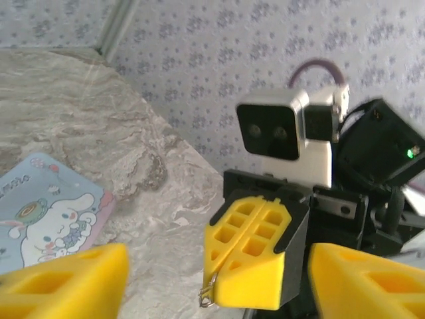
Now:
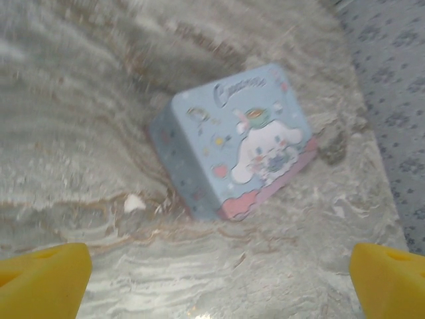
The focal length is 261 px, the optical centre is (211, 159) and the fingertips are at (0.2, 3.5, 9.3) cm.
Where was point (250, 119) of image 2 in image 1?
[23, 219]
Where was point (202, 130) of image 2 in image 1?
out of view
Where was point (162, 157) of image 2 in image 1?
out of view
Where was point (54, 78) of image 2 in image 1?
out of view
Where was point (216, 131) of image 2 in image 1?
out of view
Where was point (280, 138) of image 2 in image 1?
[68, 214]
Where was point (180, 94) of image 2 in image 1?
out of view
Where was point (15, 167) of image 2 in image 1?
out of view
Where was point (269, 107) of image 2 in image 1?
[43, 195]
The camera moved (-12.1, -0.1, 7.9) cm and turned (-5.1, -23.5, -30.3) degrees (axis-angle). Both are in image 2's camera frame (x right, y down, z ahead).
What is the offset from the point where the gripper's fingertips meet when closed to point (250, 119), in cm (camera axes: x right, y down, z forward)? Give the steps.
Same point in image 1: (23, 219)
Lens distortion: small
Corrected for the turn = (23, 219) rotated by (5.1, 23.5, 30.3) degrees = (153, 128)
Parallax in x = 153 - 250 = -97 px
Pixels from centre = 153 - 211 = -58 px
Depth = (focal length · move right - pixels from centre · move ahead) / parallax = (261 · (-12.1) - (-58) · 7.9) / (-97) = (-3158.1 - (-458.2)) / (-97) = -2699.9 / (-97) = 27.8 cm
Right of the camera = (x - centre x) · depth / focal length = (250 - 211) · 27.8 / 261 = 4.2 cm
Down from the camera = (y - centre y) · depth / focal length = (119 - 159) · 27.8 / 261 = -4.3 cm
Offset = (right, down, depth) - fingertips = (4.2, -4.3, 27.8) - (0.2, 3.5, 9.3) = (4.0, -7.8, 18.5) cm
Would the fingertips close on that exact spot? no
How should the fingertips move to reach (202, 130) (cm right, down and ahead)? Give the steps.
Same point in image 1: out of view, so can't triangulate
Depth ≈ 23.7 cm
Right of the camera = (x - centre x) · depth / focal length = (202 - 211) · 23.7 / 261 = -0.8 cm
Down from the camera = (y - centre y) · depth / focal length = (130 - 159) · 23.7 / 261 = -2.6 cm
Offset = (right, down, depth) - fingertips = (-0.8, -2.6, 23.7) - (0.2, 3.5, 9.3) = (-1.0, -6.1, 14.4) cm
Would the fingertips close on that exact spot? no
